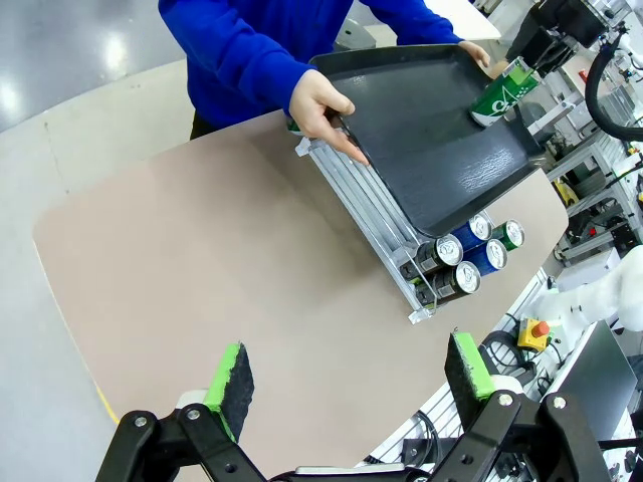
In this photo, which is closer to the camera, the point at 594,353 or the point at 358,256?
the point at 358,256

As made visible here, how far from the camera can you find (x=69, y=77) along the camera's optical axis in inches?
56.04

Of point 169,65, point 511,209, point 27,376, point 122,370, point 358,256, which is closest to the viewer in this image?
point 122,370

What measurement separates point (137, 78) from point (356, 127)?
1.634 m

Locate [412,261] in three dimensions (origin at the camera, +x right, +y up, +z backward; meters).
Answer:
(0.148, -0.026, -0.577)

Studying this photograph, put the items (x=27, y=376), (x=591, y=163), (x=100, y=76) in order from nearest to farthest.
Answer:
(x=27, y=376) < (x=100, y=76) < (x=591, y=163)

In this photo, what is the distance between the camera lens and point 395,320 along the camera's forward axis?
608 mm

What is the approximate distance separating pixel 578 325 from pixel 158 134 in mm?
1785

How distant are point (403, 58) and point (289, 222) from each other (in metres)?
0.334

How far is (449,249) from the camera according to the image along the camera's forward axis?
53.6 cm

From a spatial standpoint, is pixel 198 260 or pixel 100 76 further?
pixel 100 76

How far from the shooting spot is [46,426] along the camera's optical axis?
3.114ft

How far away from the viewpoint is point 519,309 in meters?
0.925

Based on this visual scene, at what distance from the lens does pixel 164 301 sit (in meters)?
0.487

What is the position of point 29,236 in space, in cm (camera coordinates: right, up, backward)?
(-119.6, 3.8, -115.2)

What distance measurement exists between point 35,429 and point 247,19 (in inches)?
58.45

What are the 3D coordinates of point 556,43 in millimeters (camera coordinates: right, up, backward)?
(318, 274, -364)

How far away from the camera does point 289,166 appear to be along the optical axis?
63.3 centimetres

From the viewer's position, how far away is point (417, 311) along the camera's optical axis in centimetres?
61.6

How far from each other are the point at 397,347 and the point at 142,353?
0.405 meters

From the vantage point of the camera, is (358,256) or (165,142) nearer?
(358,256)

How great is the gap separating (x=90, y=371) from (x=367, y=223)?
0.510m

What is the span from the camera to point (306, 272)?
57.9cm
